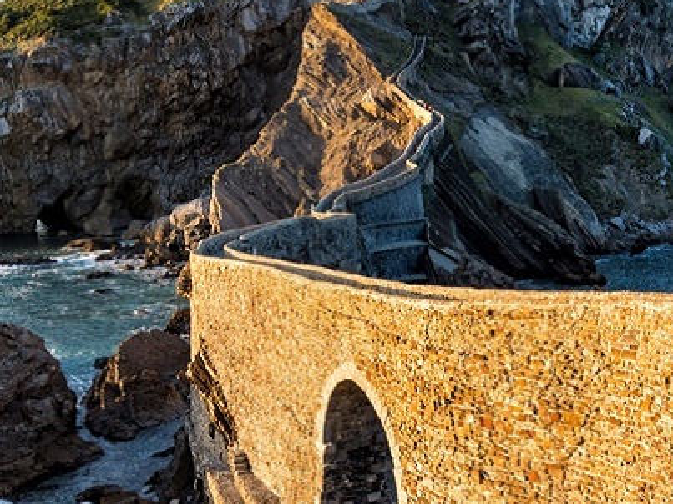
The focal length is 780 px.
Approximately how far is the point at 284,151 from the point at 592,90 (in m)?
34.1

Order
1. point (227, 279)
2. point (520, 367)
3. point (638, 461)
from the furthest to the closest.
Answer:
point (227, 279) > point (520, 367) > point (638, 461)

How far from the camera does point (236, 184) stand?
51501mm

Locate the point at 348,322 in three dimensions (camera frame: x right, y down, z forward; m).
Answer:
(0.25, 1.27, 13.69)

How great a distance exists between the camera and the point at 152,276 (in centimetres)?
5930

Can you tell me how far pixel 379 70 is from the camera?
186 ft

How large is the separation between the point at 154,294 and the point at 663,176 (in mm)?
44726

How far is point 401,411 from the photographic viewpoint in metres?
12.1

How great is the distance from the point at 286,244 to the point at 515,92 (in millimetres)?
45647

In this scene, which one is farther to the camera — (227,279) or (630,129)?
(630,129)

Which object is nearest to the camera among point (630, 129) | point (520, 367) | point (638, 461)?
point (638, 461)

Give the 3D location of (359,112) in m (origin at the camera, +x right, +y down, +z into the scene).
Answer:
(1.83, -9.43, 54.59)

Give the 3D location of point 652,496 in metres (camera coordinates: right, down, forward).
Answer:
(3.56, 2.74, 8.25)

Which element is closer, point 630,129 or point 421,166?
point 421,166

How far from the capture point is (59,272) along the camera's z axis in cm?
6254

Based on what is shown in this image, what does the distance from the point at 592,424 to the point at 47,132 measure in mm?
80971

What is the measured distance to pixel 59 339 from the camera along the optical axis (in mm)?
42506

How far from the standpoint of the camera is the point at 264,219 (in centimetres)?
4999

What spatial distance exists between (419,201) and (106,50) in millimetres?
51190

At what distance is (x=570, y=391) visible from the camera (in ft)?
30.3

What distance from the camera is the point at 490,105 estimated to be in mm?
61827

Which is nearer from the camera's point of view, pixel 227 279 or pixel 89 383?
pixel 227 279

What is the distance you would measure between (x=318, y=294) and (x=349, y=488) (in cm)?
399
